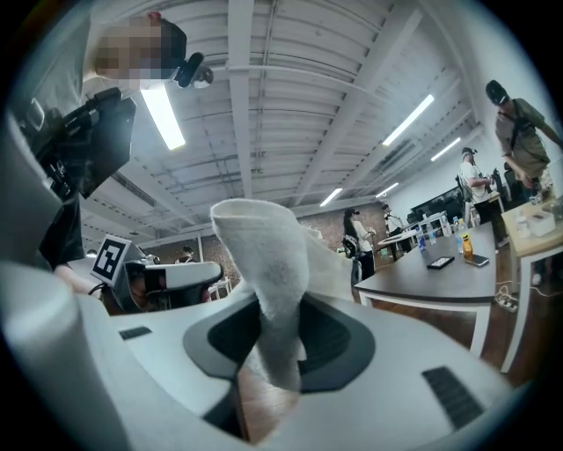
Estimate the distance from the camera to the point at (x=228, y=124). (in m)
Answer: 1.56
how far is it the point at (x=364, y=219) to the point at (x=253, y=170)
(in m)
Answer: 4.46
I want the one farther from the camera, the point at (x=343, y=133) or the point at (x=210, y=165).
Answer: point at (x=210, y=165)
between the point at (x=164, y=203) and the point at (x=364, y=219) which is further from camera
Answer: point at (x=364, y=219)
